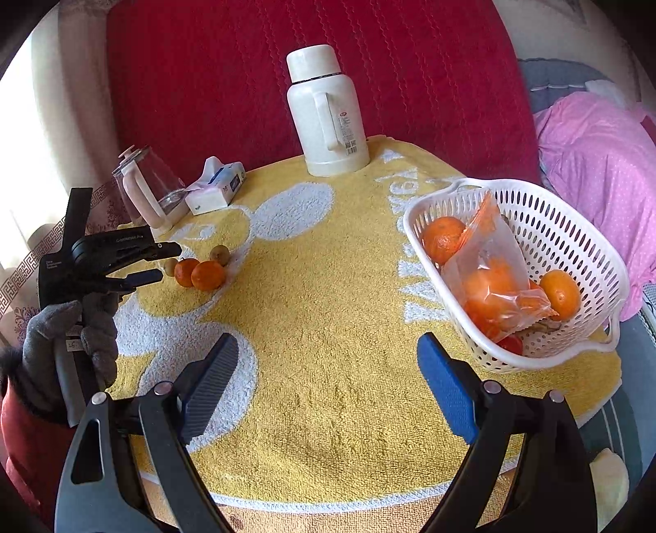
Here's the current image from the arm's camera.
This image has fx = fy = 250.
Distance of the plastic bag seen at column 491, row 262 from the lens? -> 4.6 inches from the camera.
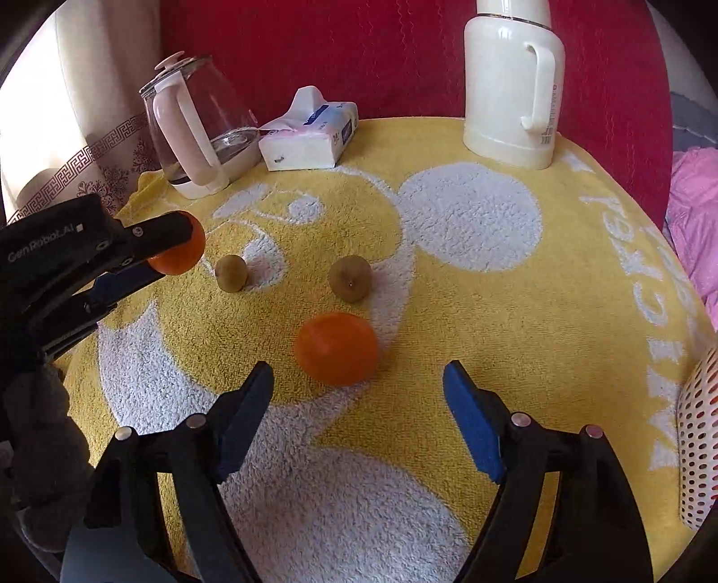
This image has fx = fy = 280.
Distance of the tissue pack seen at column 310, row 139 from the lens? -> 10.3 inches from the camera.
